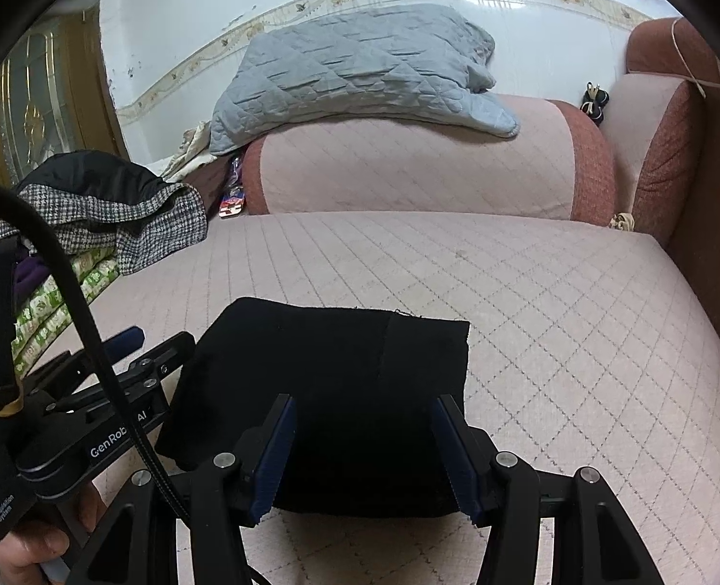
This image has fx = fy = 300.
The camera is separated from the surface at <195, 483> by 5.8 cm.
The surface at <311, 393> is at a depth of 16.1 cm.
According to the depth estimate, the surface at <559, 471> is 13.4 cm from the camera.
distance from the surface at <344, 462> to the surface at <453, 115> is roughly 48.4 cm
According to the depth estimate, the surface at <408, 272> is 33.7 cm from the camera.
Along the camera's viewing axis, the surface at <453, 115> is 39.9 cm out.
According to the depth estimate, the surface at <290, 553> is 12.3 cm from the camera.
